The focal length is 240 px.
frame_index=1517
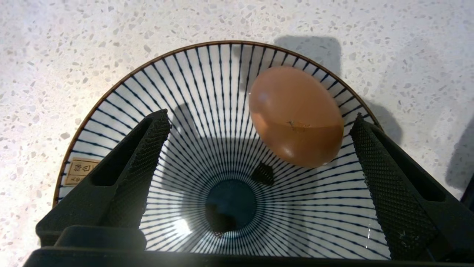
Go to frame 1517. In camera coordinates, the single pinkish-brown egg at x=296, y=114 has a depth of 11.5 cm.
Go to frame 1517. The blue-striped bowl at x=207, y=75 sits 14.2 cm from the camera.
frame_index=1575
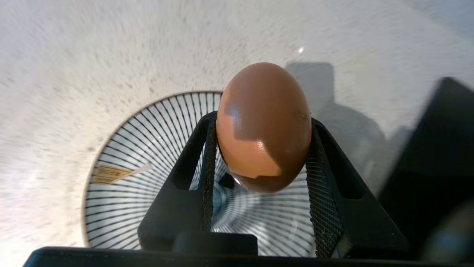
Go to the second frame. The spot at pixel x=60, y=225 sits 20.4 cm from the camera.
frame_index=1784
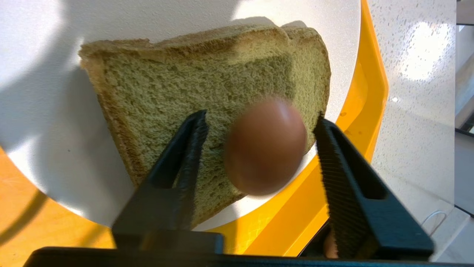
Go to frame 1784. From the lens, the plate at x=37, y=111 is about 9.3 cm away.
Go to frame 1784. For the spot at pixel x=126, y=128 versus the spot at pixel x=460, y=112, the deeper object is the spot at pixel x=460, y=112.
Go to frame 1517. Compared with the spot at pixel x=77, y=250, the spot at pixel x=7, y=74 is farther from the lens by 9.2 cm.
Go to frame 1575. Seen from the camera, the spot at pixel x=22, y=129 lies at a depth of 21.5 cm.
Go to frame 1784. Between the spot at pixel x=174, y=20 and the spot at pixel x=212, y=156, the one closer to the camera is the spot at pixel x=174, y=20.
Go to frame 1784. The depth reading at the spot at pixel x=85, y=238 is 14.7 cm.
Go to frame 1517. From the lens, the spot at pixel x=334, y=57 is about 16.2 cm away.
